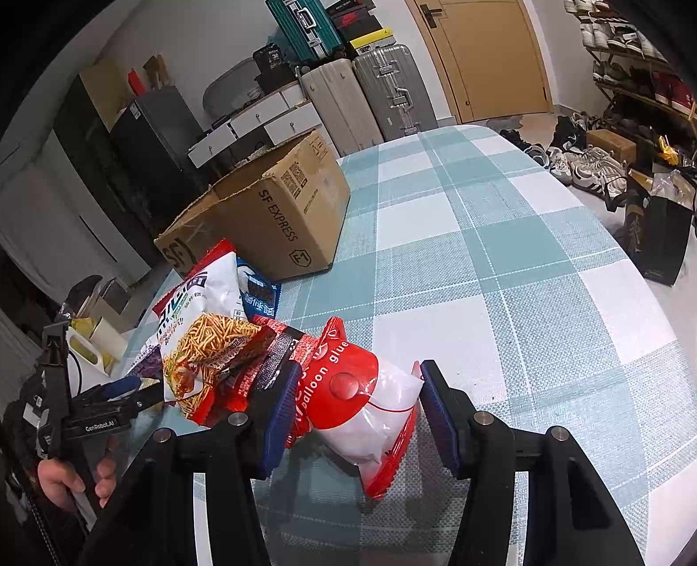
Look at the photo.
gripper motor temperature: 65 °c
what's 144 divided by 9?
it's 16
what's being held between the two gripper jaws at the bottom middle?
it's a red and white plastic packet labelled balloon glue.
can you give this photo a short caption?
a gripper picks up a red and white packet from a checked tablecloth in a cluttered room.
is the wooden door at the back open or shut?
shut
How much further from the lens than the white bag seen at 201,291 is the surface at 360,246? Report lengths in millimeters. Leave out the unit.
124
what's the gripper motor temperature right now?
65 °c
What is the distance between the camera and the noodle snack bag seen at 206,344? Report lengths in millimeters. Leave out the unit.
143
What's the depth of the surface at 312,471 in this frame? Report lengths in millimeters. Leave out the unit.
139
